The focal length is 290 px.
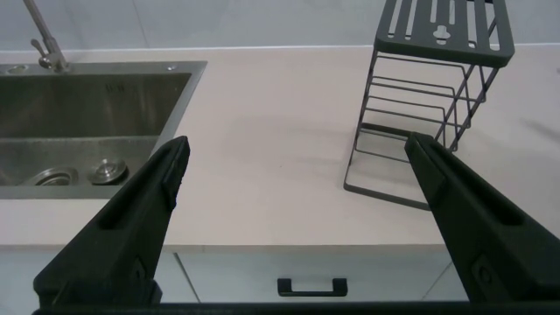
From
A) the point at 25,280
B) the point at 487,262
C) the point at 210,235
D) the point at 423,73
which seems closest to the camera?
the point at 487,262

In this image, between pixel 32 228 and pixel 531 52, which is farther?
pixel 531 52

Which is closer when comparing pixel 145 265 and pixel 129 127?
pixel 145 265

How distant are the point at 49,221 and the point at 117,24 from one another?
54.2 cm

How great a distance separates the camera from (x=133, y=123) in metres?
0.694

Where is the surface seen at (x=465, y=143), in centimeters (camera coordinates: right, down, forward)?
(28.7, -2.9, 45.9)

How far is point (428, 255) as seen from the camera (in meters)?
0.370

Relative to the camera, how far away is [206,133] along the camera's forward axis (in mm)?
478

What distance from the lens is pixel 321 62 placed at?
0.667 m

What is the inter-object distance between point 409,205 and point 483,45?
193mm

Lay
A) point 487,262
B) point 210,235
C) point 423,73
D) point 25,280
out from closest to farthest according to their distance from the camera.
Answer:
1. point 487,262
2. point 210,235
3. point 25,280
4. point 423,73

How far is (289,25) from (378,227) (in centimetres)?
56.6

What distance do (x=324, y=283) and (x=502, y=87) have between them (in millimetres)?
533

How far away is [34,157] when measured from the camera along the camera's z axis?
26.37 inches

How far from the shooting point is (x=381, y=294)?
0.457m

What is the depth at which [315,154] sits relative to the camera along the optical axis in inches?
17.21

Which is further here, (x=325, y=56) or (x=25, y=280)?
(x=325, y=56)

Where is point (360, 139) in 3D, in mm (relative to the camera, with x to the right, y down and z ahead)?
(123, -36, 460)

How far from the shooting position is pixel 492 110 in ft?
1.738

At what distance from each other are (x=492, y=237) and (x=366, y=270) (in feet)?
1.139

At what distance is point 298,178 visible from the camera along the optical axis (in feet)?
1.323

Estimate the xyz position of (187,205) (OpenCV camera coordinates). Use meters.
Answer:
(-0.122, 0.055, 0.371)

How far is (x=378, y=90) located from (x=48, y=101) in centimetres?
73.7
